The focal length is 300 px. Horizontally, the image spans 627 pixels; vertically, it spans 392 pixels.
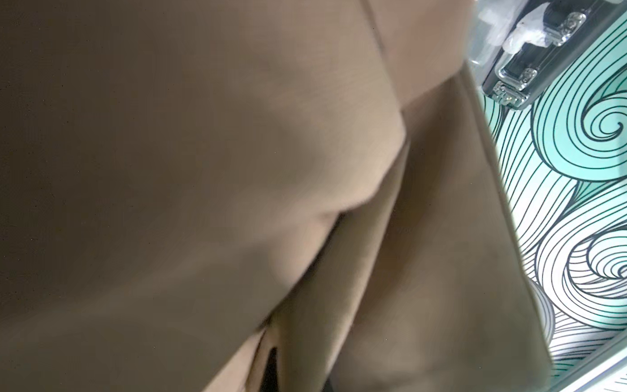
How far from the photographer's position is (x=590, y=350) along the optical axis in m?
0.56

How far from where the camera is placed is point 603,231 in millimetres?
515

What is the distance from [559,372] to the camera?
58.2 cm

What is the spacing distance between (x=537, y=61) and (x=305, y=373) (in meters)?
0.39

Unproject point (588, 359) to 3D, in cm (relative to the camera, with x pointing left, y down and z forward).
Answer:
(-45.9, 25.5, 55.3)

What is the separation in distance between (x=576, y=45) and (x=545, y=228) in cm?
35.2

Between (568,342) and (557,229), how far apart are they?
0.627 ft

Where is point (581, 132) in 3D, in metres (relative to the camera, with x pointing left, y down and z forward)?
(-0.413, -0.094, 0.495)

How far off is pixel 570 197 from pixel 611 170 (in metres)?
0.06

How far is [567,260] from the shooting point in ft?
1.79

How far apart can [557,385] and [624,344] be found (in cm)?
12.6

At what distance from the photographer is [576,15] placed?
25.3 cm

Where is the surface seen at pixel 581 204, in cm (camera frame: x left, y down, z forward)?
(-42.8, 1.1, 51.9)

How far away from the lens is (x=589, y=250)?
0.53m

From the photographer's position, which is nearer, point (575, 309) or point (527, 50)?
point (527, 50)

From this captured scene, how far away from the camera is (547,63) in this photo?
1.065 ft

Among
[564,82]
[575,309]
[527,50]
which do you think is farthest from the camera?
[575,309]

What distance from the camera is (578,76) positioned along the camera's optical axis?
48.0cm

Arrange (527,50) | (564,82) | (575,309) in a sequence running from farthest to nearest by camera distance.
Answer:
(575,309)
(564,82)
(527,50)

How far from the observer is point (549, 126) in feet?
1.67

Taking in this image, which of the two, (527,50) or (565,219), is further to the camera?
(565,219)

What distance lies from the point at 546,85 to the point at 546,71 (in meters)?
0.04
